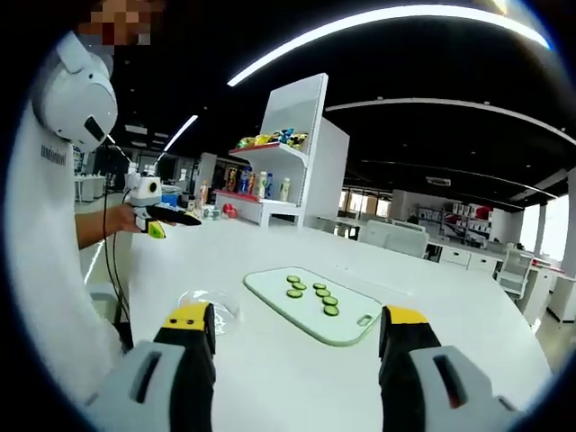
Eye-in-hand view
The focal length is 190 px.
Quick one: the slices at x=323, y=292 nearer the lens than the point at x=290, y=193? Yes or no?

Yes

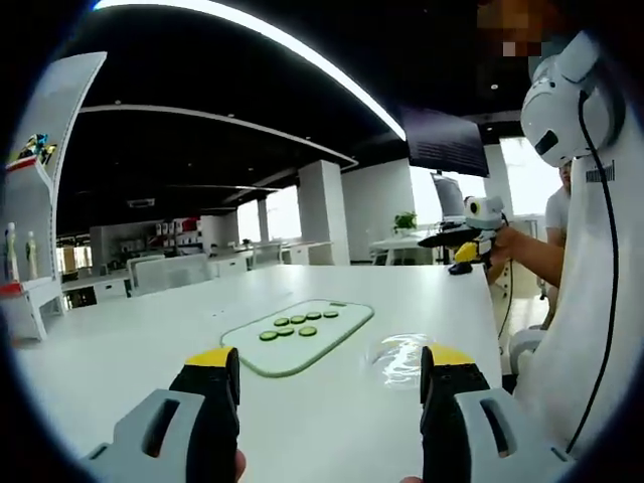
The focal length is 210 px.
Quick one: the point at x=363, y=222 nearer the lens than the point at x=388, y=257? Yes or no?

No

